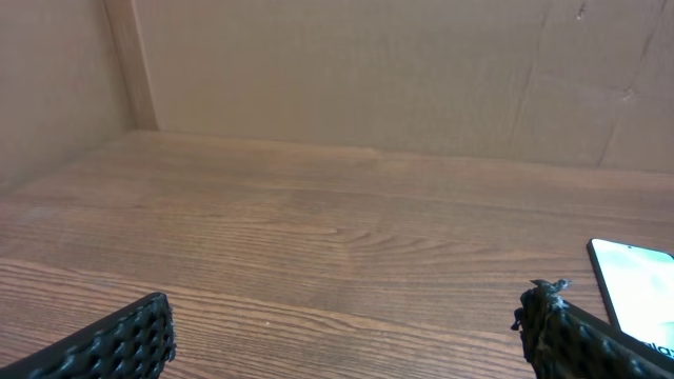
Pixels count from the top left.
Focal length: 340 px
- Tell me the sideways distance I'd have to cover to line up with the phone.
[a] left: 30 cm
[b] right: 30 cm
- [b] right: 30 cm
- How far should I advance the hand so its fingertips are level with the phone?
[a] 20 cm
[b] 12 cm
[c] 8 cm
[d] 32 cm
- [a] 20 cm
